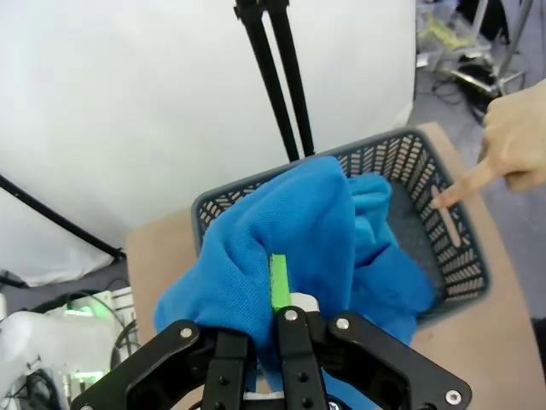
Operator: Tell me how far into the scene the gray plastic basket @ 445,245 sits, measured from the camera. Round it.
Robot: 36 centimeters
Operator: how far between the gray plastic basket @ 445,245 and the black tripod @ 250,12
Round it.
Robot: 38 centimeters
